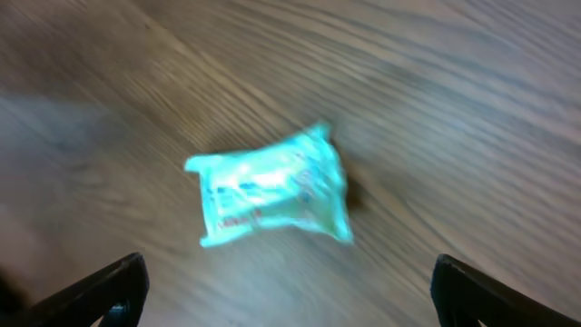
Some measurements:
The side of the gripper that the teal packet @ [273, 186] is on is the left.
Moving straight along its axis, the tool tip reaches the level of the teal packet @ [273, 186] after 12.7 centimetres.
